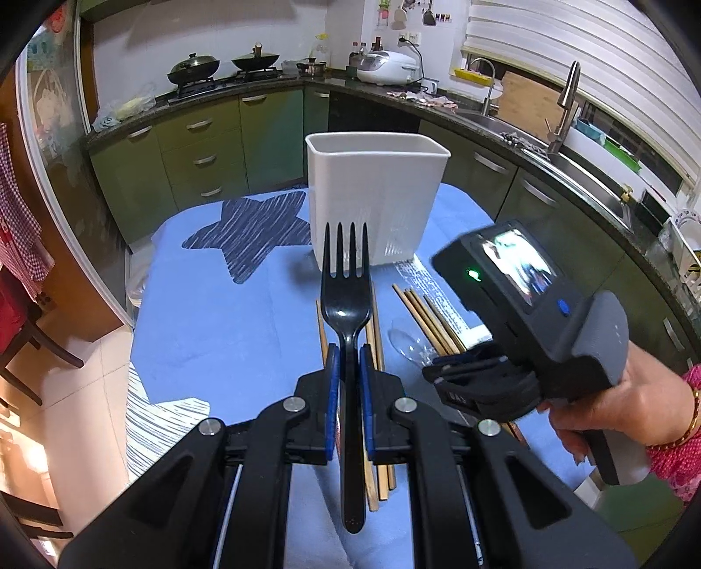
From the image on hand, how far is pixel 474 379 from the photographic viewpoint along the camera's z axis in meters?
0.14

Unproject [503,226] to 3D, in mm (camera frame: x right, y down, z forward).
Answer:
(97, -38, 146)

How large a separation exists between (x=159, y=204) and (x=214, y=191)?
0.36m

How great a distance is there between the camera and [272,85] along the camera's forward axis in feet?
3.75

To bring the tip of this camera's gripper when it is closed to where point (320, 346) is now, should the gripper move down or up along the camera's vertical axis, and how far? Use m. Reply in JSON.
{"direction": "down", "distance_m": 0.026}

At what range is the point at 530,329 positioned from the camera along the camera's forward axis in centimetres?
9.8

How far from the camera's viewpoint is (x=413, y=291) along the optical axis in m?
0.32

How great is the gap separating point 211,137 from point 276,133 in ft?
1.32

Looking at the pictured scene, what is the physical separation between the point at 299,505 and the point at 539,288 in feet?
0.77

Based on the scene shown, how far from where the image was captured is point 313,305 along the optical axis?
301 millimetres

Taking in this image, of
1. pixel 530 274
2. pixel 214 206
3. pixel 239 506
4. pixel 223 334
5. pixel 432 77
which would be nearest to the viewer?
pixel 239 506

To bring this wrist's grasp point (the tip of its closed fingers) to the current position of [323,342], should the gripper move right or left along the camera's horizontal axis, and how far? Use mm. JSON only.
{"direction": "left", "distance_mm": 24}

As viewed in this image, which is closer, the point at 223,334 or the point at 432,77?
the point at 223,334

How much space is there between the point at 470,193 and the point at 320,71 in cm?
139.0

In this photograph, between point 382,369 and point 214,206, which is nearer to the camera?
point 382,369

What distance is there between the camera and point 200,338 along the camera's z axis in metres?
0.26

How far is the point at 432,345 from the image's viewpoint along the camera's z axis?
27.8 centimetres

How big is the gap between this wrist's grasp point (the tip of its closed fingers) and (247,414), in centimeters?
14.9

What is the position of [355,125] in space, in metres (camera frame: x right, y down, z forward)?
(0.037, -0.760, 1.105)

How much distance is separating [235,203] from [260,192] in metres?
1.38

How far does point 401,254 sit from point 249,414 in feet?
0.85

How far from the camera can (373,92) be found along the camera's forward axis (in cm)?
93.1

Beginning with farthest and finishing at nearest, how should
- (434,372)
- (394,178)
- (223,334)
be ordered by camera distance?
(223,334), (394,178), (434,372)

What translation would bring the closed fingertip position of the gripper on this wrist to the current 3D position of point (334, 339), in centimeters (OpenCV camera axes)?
(-1.4, 1.9, 14.4)

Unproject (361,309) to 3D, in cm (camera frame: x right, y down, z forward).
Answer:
(0.6, 1.0, 12.3)

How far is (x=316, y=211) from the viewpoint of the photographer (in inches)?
10.40

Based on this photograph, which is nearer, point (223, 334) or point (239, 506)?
point (239, 506)
